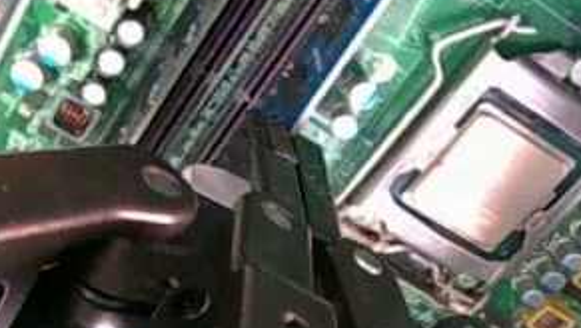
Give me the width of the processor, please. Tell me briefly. The processor: about 32 millimeters.
